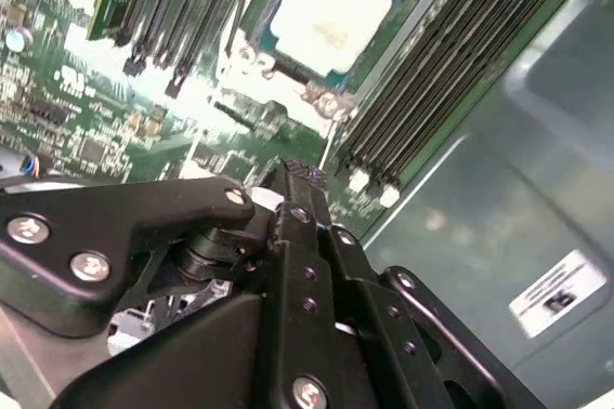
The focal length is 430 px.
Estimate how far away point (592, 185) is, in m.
0.147
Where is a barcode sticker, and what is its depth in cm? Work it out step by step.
Position in the image: (574, 278)
Edges: (519, 321), (593, 264)
Size in the image = √((593 − 519)² + (321 − 264)²) = 93 px
Actual size ≈ 3.0 cm
Depth = focal length × actual size ÷ size in the image = 430 × 3.0 ÷ 93 = 13.9 cm
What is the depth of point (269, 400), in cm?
6.0
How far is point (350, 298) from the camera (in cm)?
10.2
